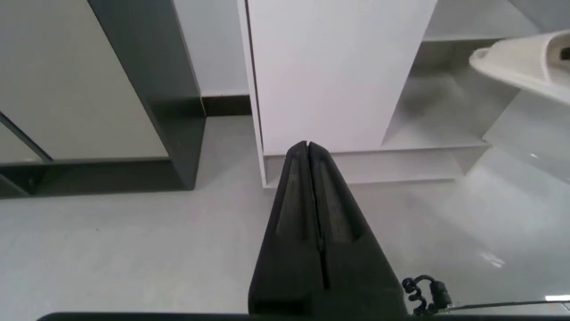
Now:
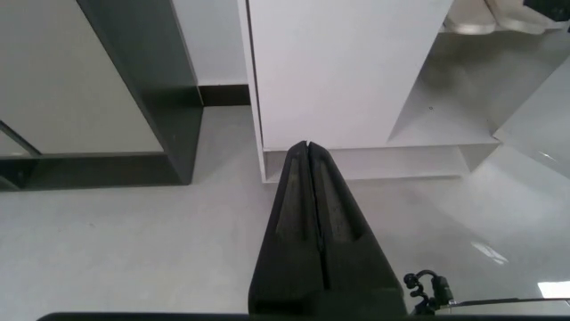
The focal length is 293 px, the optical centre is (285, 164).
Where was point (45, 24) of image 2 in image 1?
[65, 36]
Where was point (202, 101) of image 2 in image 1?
[205, 111]
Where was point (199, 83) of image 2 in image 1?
[202, 94]
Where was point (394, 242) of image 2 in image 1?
[392, 243]
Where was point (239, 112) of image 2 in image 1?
[240, 122]
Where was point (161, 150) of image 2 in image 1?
[166, 155]
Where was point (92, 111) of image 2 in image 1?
[102, 117]
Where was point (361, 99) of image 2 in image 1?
[354, 103]
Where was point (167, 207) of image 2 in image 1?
[171, 211]
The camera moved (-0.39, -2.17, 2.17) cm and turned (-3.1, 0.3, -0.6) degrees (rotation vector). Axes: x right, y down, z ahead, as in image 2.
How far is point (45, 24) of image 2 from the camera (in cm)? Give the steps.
Same point in image 1: (65, 36)
Lens distortion: small
Without the rotation = (65, 36) rotated by (3.1, -0.3, 0.6) degrees = (58, 14)
Disparity in x = 58 − 45 = 13 px
Pixels from centre = 58 − 285 = -227 px
Depth = (focal length × move right − pixels from centre × move ahead) / disparity = (293 × (-0.39) − (-227) × 2.17) / 13 = (-114.27 − (-492.59)) / 13 = 378.32 / 13 = 29.1 cm
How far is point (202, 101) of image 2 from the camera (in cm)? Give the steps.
Same point in image 1: (205, 111)
Lens distortion: small
Without the rotation = (205, 111) rotated by (3.1, -0.3, 0.6) degrees = (203, 94)
Disparity in y = 94 − 101 = -7 px, too small to triangulate
Depth ≈ 66.1 cm
